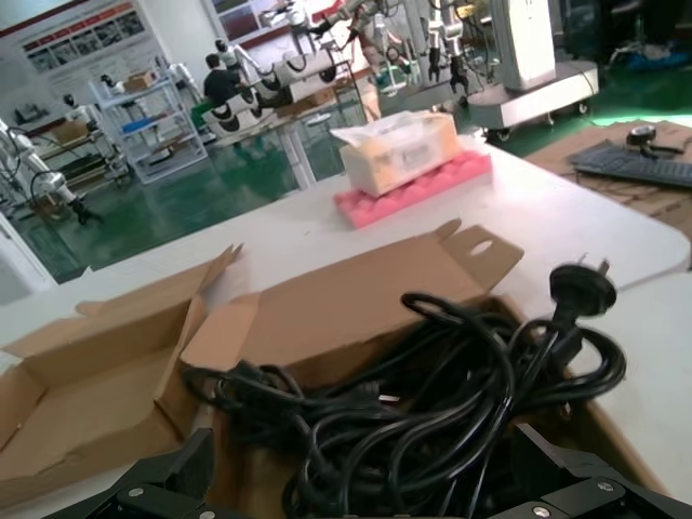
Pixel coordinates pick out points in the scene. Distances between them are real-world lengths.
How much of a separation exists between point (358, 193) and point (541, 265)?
0.331 metres

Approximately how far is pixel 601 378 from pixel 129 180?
6923mm

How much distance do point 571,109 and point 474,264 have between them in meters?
2.386

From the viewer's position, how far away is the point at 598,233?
0.425 meters

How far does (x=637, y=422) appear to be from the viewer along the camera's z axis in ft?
0.862

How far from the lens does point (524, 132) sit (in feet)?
7.758

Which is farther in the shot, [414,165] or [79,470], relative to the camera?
[414,165]

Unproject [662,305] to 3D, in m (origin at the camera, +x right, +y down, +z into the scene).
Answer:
(0.250, 0.035, 0.333)

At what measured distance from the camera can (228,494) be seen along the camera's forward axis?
30.1cm

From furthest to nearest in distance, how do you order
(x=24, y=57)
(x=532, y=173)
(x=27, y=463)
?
(x=24, y=57)
(x=532, y=173)
(x=27, y=463)

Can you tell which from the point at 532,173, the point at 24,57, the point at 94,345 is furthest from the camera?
the point at 24,57

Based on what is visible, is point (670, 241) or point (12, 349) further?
point (12, 349)

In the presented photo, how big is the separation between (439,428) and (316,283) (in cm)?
29.7

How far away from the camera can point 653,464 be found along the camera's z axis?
0.241m

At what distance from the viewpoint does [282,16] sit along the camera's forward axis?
18.789 feet

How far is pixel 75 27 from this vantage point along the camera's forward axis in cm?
550.9

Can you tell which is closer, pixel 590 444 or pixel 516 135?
pixel 590 444

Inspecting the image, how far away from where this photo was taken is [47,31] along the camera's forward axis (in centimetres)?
547.7

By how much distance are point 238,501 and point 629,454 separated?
0.839ft

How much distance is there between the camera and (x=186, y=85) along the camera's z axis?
5.791m

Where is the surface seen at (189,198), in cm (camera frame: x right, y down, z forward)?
(-162.6, -64.8, 434.7)

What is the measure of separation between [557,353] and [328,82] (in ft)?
5.920

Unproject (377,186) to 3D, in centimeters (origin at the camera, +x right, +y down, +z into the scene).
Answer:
(4.3, -10.7, 60.7)
